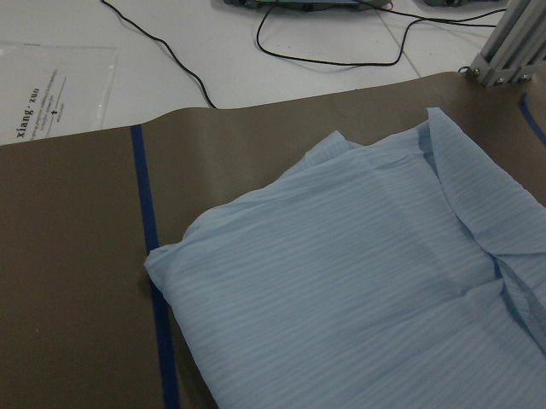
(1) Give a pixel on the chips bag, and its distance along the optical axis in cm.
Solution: not in this picture
